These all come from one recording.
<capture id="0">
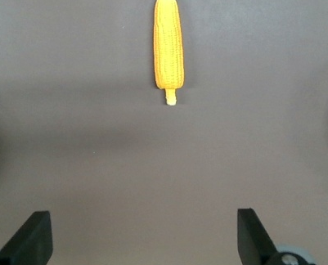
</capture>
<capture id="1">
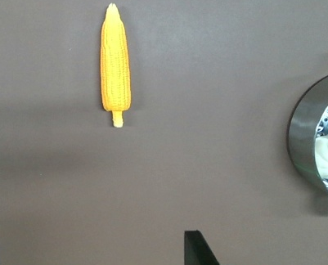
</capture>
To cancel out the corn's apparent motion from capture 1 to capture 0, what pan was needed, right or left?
right
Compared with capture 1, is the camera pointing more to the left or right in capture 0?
left
